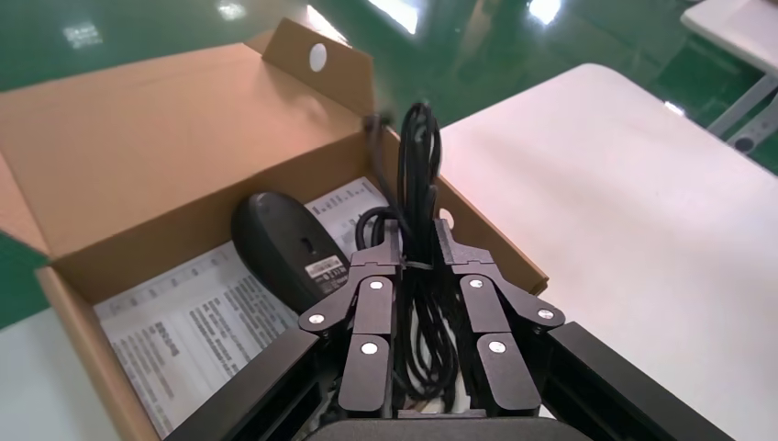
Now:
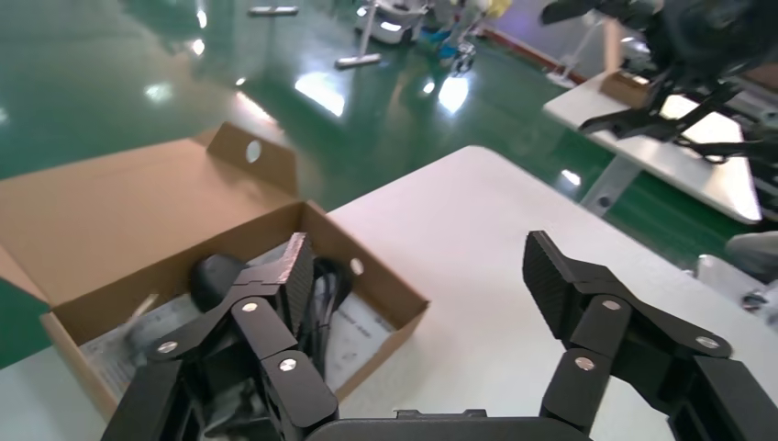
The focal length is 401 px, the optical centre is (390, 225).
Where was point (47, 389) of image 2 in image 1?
[64, 353]
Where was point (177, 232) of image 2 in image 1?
[217, 163]
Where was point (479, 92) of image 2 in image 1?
[574, 4]
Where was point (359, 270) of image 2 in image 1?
[449, 224]
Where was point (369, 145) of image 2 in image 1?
[444, 66]
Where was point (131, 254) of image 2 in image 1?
[158, 189]
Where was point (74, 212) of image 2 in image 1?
[93, 130]
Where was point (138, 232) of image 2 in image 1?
[169, 161]
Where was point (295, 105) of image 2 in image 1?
[365, 17]
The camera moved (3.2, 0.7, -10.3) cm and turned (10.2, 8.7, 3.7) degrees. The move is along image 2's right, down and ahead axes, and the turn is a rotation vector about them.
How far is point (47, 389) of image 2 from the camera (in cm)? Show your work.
Same point in image 1: (64, 353)
Lens distortion: small
Corrected for the turn = (64, 353) rotated by (-10.2, -8.7, -3.7) degrees = (-77, 497)
Disparity in x = -77 − 47 = -124 px
Pixels from centre = -77 − 390 = -467 px
Depth = (focal length × move right − pixels from centre × move ahead) ÷ disparity = (401 × 3.2 − (-467) × (-10.3)) ÷ (-124) = (1283.2 − 4810.1) ÷ (-124) = -3526.9 ÷ (-124) = 28.4 cm
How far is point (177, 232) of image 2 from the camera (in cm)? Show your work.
Same point in image 1: (217, 163)
Lens distortion: small
Corrected for the turn = (217, 163) rotated by (-10.2, -8.7, -3.7) degrees = (139, 247)
Disparity in x = 139 − 177 = -38 px
Pixels from centre = 139 − 390 = -251 px
Depth = (focal length × move right − pixels from centre × move ahead) ÷ disparity = (401 × 3.2 − (-251) × (-10.3)) ÷ (-38) = (1283.2 − 2585.3) ÷ (-38) = -1302.1 ÷ (-38) = 34.3 cm
